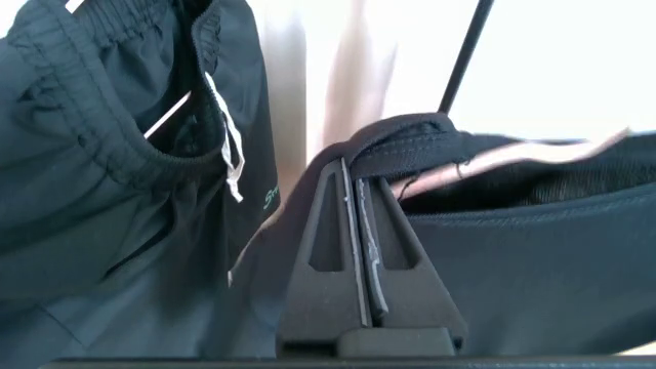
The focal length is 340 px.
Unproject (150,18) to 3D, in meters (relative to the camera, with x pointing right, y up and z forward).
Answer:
(-0.163, 0.156, 0.308)

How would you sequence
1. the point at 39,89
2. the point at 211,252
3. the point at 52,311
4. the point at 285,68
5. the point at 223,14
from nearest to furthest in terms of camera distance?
1. the point at 39,89
2. the point at 52,311
3. the point at 223,14
4. the point at 211,252
5. the point at 285,68

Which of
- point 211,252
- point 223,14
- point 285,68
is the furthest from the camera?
point 285,68

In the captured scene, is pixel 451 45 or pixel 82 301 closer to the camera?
pixel 82 301

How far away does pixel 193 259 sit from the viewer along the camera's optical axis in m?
0.423

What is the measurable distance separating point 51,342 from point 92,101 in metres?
0.204

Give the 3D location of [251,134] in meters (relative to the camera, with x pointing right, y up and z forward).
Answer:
(-0.100, 0.068, 0.454)

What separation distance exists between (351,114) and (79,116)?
0.560m

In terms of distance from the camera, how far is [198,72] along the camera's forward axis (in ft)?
1.136

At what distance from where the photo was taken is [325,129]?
736 millimetres

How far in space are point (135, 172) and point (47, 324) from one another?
0.498 feet

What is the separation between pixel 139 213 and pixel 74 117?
0.081 m

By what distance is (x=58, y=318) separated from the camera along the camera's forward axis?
0.270m

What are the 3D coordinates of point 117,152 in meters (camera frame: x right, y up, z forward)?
(-0.151, 0.024, 0.240)

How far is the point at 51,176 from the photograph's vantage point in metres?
0.219

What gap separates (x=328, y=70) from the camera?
2.081 feet

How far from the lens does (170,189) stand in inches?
10.92

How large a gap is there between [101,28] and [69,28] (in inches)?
2.39

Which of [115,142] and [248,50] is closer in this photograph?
[115,142]

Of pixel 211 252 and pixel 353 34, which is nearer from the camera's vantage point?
pixel 211 252

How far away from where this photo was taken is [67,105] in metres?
0.225

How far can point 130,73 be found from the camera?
1.034 feet

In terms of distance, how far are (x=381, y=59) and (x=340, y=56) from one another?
0.091 m
